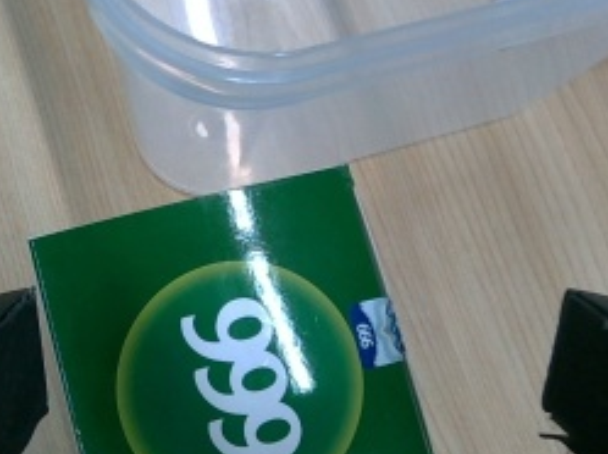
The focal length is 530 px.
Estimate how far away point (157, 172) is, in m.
0.19
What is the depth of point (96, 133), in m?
0.20
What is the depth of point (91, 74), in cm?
20.0
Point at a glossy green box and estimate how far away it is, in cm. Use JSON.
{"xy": [255, 445], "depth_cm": 11.4}
